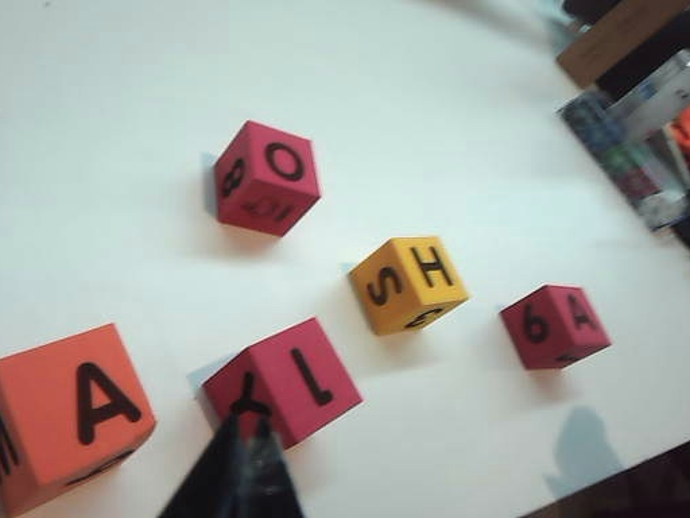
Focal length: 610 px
tool tip to the crimson block at 289,379 (centimeters): 21
